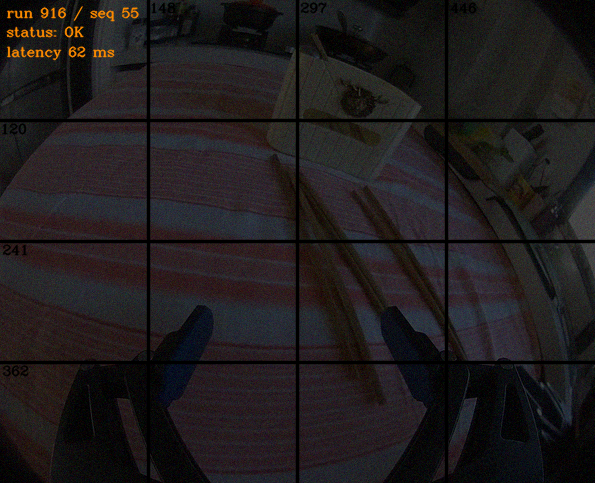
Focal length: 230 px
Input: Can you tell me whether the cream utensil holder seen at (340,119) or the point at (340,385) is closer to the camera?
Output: the point at (340,385)
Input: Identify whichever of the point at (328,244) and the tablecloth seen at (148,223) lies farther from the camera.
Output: the point at (328,244)
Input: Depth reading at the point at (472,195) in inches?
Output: approx. 17.4 inches
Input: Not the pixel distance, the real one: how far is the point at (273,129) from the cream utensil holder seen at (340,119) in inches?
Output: approx. 3.2 inches
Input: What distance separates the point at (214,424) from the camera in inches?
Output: approx. 3.6 inches
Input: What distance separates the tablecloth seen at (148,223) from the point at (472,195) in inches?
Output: approx. 25.1 inches
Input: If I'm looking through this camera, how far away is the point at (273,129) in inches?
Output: approx. 9.9 inches
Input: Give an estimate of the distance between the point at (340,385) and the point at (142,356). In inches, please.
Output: approx. 4.6 inches
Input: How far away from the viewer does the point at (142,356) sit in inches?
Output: approx. 2.5 inches
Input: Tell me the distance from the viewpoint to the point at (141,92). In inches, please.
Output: approx. 10.8 inches
